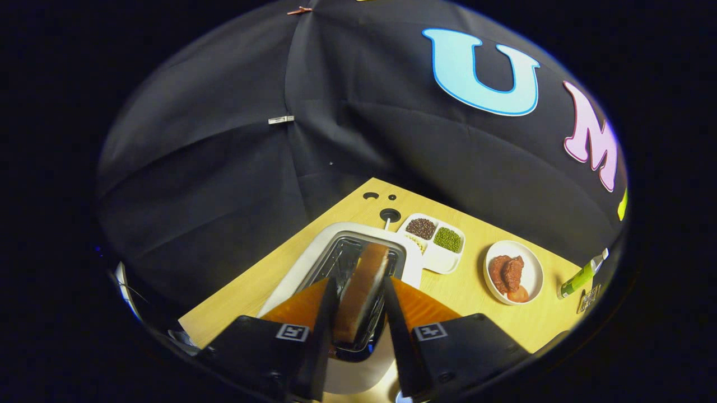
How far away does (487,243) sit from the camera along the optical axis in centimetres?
38.6

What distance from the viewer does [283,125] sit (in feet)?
1.923

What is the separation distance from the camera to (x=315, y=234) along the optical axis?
38.8 centimetres

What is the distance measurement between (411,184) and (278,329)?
1.910 ft

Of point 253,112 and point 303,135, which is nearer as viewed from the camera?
point 253,112

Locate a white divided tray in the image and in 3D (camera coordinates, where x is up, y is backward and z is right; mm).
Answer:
(440, 261), at (-119, -332, 152)

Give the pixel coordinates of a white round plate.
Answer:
(531, 274)

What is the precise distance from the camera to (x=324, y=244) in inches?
7.33

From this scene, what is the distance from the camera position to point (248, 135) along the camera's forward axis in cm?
48.7

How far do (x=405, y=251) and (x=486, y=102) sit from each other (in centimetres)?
44.2

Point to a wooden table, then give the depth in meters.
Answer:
[493,312], 0.231 meters

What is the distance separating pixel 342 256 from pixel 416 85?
0.497 m

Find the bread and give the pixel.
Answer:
[363,291]

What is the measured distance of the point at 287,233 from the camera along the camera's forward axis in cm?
79.6

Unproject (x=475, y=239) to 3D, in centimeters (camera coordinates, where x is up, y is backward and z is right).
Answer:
(-8.8, -39.9, 28.4)

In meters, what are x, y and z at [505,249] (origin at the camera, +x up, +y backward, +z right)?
(-0.116, -0.344, 0.350)

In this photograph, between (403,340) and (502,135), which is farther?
(502,135)

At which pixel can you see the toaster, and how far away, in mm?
(313, 263), 165 mm

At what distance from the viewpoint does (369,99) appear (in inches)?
18.35

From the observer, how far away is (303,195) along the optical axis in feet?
2.547

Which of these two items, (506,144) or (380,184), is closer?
(506,144)

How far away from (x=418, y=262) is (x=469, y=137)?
1.358 feet
